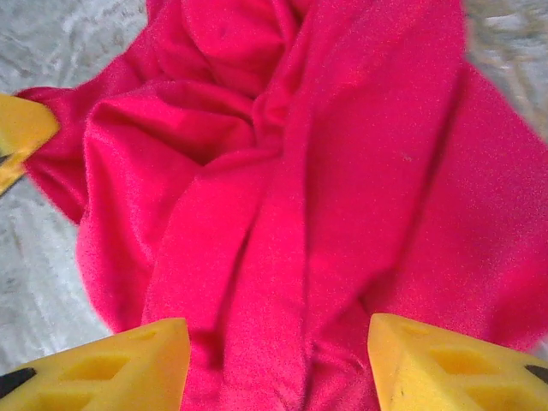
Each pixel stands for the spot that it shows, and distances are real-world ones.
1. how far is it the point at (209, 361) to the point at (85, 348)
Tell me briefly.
It comes to 10.6 cm.
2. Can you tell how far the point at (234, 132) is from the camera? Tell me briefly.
18.6 cm or so.
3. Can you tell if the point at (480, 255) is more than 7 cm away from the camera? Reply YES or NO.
YES
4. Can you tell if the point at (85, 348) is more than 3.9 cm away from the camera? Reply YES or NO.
YES
